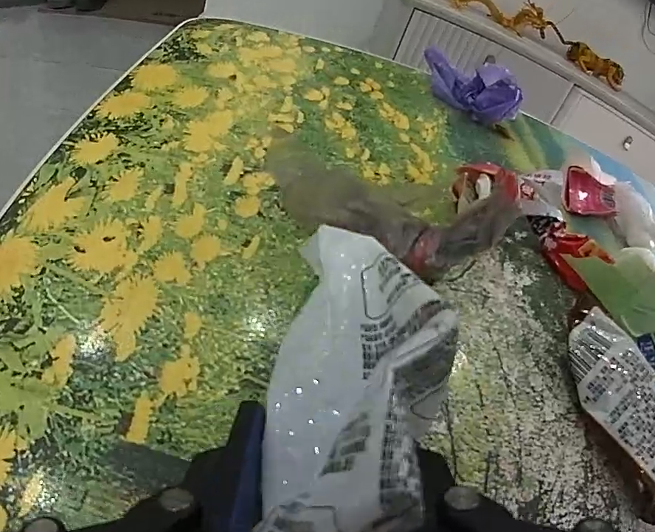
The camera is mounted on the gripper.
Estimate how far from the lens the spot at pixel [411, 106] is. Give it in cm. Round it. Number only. 33
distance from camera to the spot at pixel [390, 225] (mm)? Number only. 188
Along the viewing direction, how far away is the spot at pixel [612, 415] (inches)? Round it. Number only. 6
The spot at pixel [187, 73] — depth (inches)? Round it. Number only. 11
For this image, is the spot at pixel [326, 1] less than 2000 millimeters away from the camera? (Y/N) Y
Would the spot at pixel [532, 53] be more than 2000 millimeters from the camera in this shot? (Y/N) N
